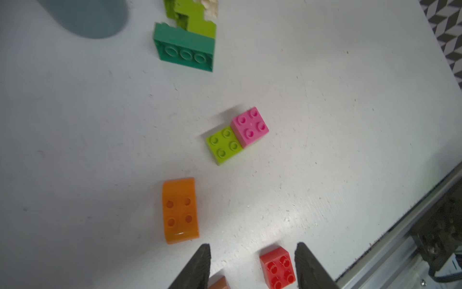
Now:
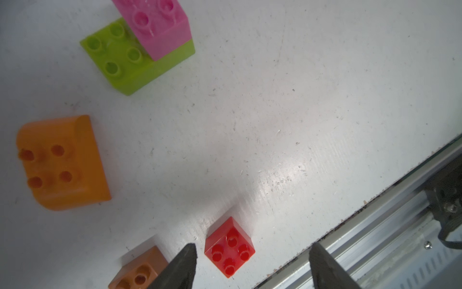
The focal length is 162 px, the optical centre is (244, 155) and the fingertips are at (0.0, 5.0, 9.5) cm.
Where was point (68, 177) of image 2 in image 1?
[189, 219]
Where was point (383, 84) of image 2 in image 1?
[370, 159]
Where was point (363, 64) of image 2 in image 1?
[356, 147]
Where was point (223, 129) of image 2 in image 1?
[273, 188]
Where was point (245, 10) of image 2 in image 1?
[287, 117]
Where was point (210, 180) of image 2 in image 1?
[265, 224]
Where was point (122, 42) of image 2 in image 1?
[229, 140]
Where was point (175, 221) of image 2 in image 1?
[239, 255]
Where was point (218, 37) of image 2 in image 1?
[272, 132]
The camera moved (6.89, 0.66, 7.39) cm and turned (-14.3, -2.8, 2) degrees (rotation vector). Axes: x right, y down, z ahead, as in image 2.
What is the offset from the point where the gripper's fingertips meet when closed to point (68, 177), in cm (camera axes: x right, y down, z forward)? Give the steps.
In image 1: (189, 219)
Lens distortion: small
Corrected for the turn = (189, 219) rotated by (14.3, 2.8, -2) degrees = (202, 177)
Shift in x = 202 − 68 = 134 px
Pixels from centre = 202 − 244 = -42 px
Depth = (focal length × move right − pixels from centre × move ahead) ÷ shift = (162 × 6.89 − (-42) × 7.39) ÷ 134 = (1116.18 − (-310.38)) ÷ 134 = 1426.56 ÷ 134 = 10.6 cm
Right of the camera ≈ -11.7 cm
Down from the camera ≈ 1.3 cm
Offset = (right, down, depth) − fingertips = (-11.7, 1.3, 10.6) − (0.0, 5.0, 9.5) = (-11.7, -3.7, 1.1) cm
Between the fingers? no
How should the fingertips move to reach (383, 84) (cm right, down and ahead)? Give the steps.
In image 1: (370, 159)
Lens distortion: small, but non-square pixels can throw off triangulation
Depth ≈ 17.2 cm
Right of the camera ≈ 14.7 cm
Down from the camera ≈ -7.2 cm
Offset = (right, down, depth) − fingertips = (14.7, -7.2, 17.2) − (0.0, 5.0, 9.5) = (14.7, -12.2, 7.7) cm
Between the fingers? no
